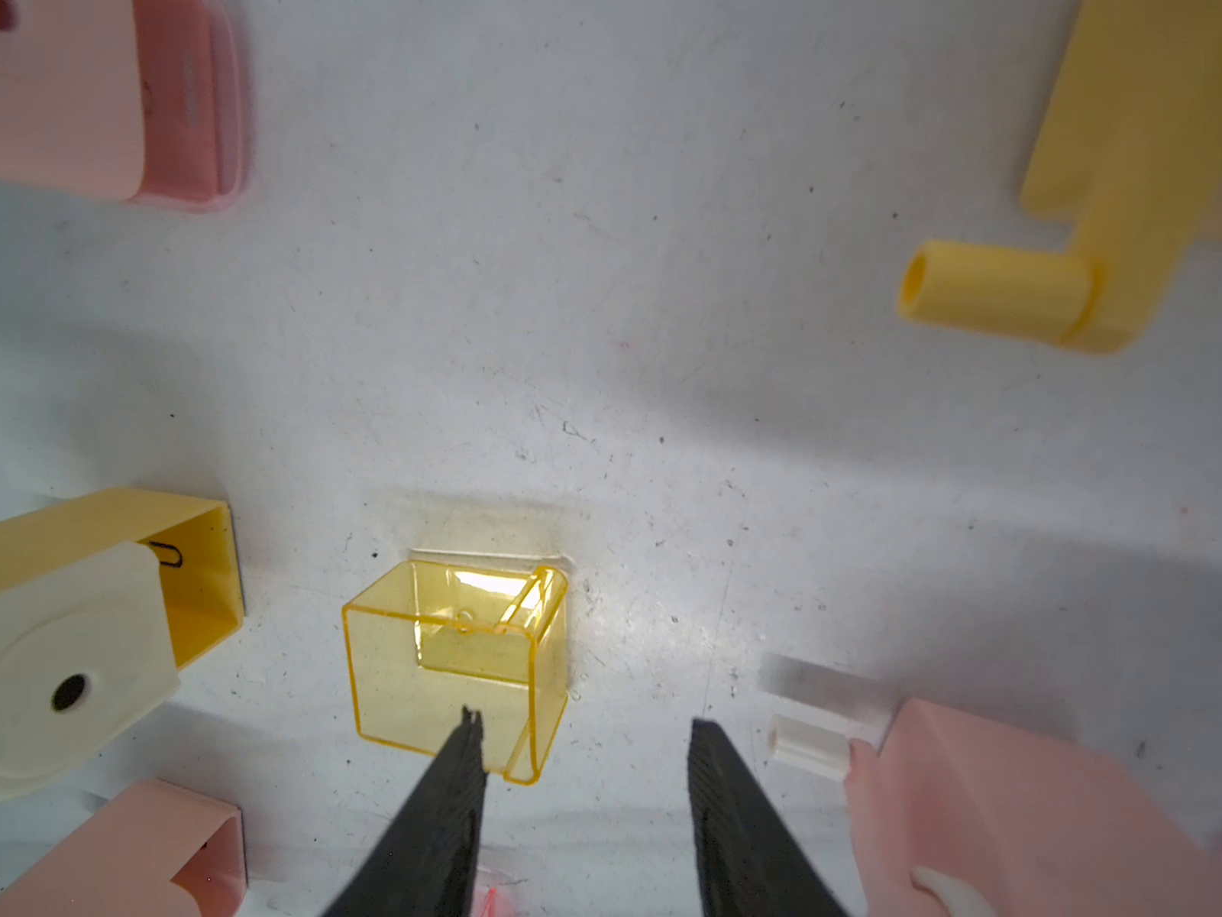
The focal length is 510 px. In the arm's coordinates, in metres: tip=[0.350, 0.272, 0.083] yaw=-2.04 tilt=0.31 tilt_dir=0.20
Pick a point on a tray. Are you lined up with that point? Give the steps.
Tray: at (456, 659)
Spot straight below the gripper: (634, 587)
Offset right in the image ≈ -0.059 m
Offset up in the image ≈ -0.029 m
Image right, in the arm's axes = (cos(yaw), sin(yaw)) = (cos(-2.04), sin(-2.04)) = (-0.452, -0.892)
Image up, in the arm's axes = (-sin(yaw), cos(yaw)) = (0.892, -0.452)
Move = offset right × image right + offset up × image up = -0.059 × (-0.452, -0.892) + (-0.029) × (0.892, -0.452) = (0.001, 0.066) m
Goal = tip + move = (0.350, 0.272) + (0.001, 0.066) = (0.351, 0.338) m
Distance to move = √(0.001² + 0.066²) = 0.066 m
Lined up (within 0.02 m)? 0.066 ≥ 0.02, so no
